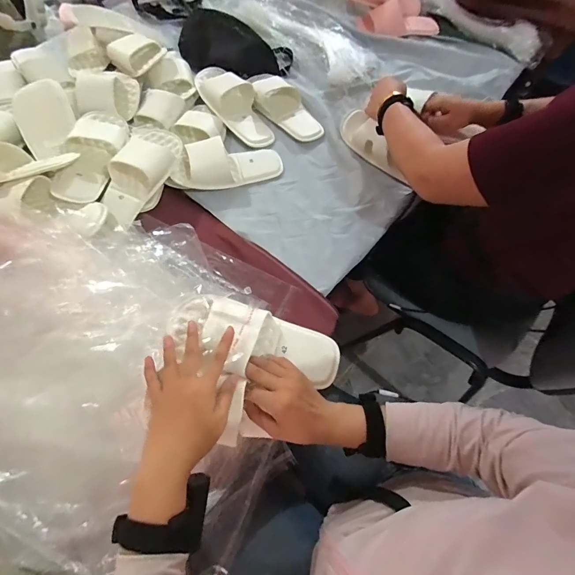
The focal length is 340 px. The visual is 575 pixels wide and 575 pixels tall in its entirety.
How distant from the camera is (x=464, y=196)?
48.2 centimetres

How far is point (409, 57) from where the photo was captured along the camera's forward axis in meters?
0.829

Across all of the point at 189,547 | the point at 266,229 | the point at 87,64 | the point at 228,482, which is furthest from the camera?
the point at 87,64

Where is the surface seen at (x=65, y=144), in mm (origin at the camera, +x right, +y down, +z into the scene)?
(-414, -267, 640)

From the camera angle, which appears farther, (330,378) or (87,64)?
(87,64)

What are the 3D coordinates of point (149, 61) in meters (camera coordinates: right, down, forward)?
(-0.292, -0.477, 0.725)

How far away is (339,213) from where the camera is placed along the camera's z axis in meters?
0.667

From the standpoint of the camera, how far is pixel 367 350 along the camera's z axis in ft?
3.845

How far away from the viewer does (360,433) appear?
0.409 meters

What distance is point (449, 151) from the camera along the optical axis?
47.7cm

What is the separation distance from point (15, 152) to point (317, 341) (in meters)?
0.635

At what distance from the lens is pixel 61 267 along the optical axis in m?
0.509

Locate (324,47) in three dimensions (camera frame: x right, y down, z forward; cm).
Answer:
(8.9, -57.2, 81.9)

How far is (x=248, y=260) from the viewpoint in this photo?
24.34 inches

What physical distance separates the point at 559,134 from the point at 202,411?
667mm

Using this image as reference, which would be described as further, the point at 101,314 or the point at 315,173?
the point at 315,173

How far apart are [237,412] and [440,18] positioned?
107.1cm

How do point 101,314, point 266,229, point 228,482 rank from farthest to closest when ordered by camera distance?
point 266,229 → point 101,314 → point 228,482

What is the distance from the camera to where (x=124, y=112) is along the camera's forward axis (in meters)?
0.702

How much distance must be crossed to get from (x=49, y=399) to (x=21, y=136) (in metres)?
0.524

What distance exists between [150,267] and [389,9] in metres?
0.824

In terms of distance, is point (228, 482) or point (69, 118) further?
point (69, 118)

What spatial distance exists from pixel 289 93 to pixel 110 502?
81.4 cm
